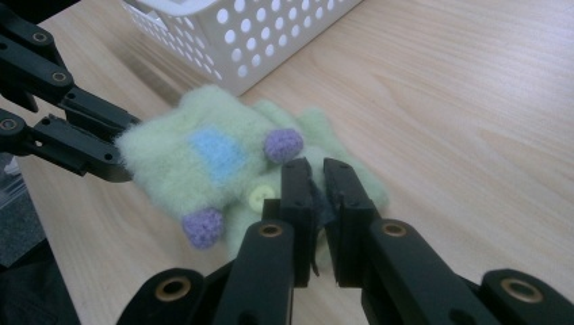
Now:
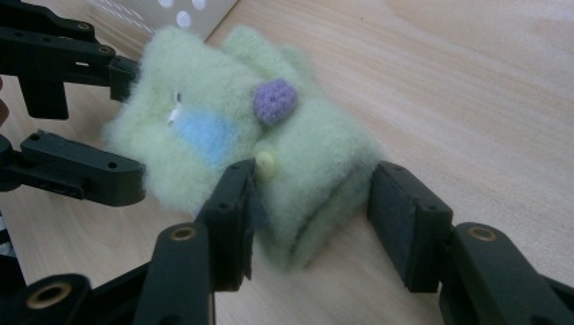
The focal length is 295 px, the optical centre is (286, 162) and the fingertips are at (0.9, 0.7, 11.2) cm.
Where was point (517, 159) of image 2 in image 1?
[465, 210]
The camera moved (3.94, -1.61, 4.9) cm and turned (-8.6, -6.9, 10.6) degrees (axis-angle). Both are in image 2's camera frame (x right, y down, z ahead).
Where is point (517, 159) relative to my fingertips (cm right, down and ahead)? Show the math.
Match in image 1: (465, 210)
Lens distortion: small
Without the rotation = (465, 210) rotated by (8.6, 6.9, -10.6) degrees = (519, 128)
Shift in y = 128 - 159 = -31 px
Pixels from centre = 128 - 162 = -34 px
Depth = (focal length * move down - pixels from centre * move ahead) / shift = (295 * (-1.61) - (-34) * 4.9) / (-31) = (-474.95 - (-166.6)) / (-31) = -308.35 / (-31) = 9.9 cm
Right of the camera = (x - centre x) * depth / focal length = (517 - 286) * 9.9 / 295 = 7.8 cm
Down from the camera = (y - centre y) * depth / focal length = (159 - 162) * 9.9 / 295 = -0.1 cm
Offset = (right, down, depth) - fingertips = (7.8, -0.1, 9.9) - (0.9, 0.7, 11.2) = (6.9, -0.8, -1.3) cm
Between the fingers? no
